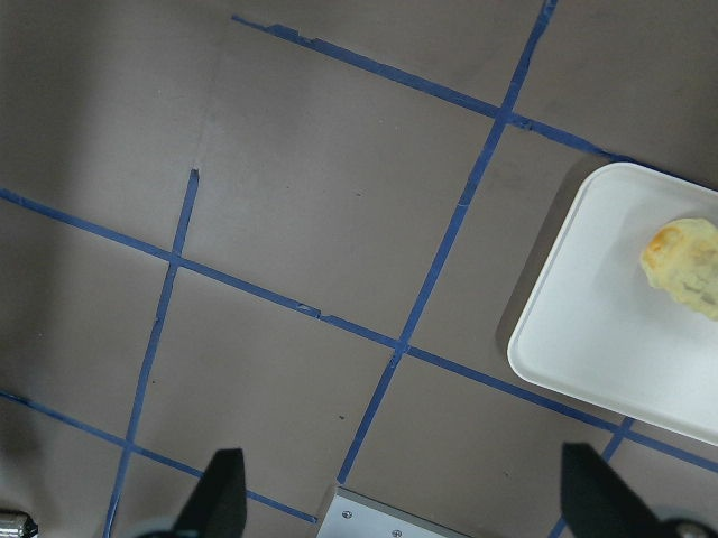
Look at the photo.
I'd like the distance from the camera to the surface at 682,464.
525mm
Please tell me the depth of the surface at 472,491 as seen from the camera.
565mm
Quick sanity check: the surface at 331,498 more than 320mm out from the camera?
yes
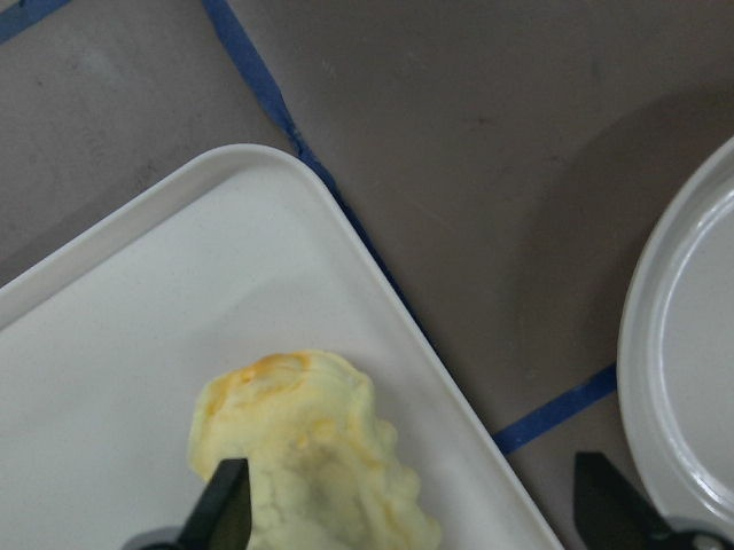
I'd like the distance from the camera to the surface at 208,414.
178mm
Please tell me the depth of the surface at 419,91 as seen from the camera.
205mm
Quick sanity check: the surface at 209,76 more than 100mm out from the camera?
yes
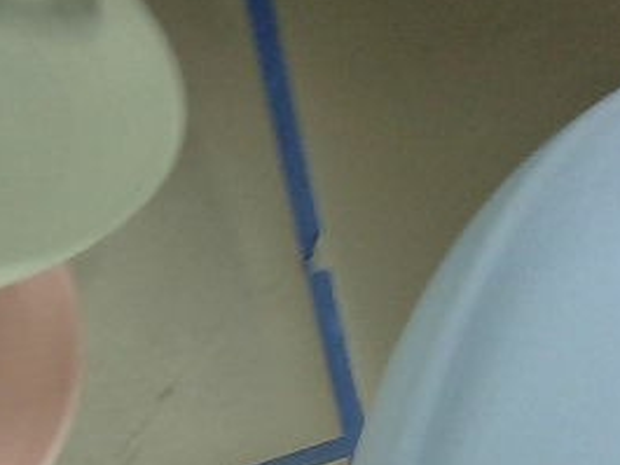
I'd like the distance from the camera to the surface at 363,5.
403mm
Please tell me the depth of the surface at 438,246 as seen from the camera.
438mm
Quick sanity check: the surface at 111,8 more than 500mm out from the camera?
no
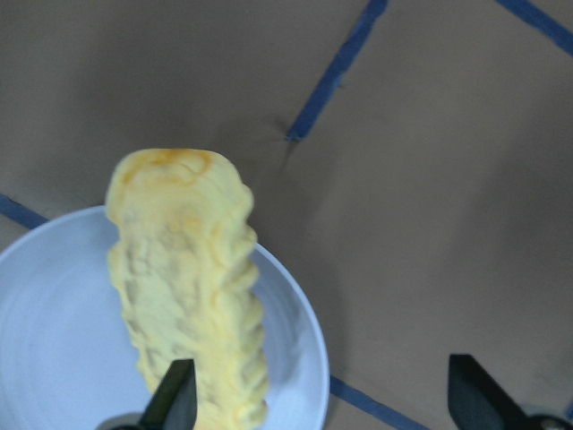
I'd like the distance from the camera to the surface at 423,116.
248mm
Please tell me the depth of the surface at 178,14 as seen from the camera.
235mm
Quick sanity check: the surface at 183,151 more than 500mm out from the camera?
no
